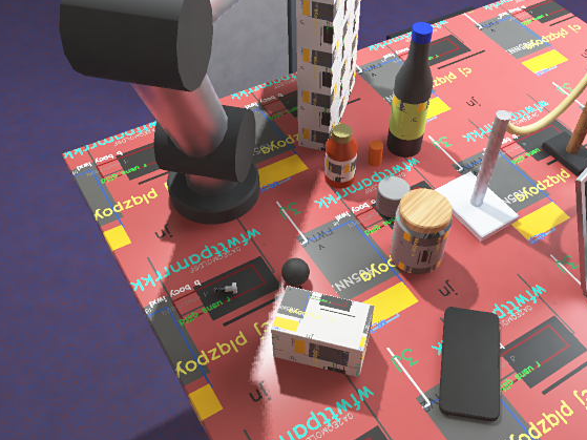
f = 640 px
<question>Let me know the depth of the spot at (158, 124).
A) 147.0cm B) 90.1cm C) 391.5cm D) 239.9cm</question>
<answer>B) 90.1cm</answer>
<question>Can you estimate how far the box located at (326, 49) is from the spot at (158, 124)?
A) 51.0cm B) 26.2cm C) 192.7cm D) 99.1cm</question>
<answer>B) 26.2cm</answer>
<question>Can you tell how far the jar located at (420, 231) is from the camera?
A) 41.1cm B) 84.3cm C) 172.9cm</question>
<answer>B) 84.3cm</answer>
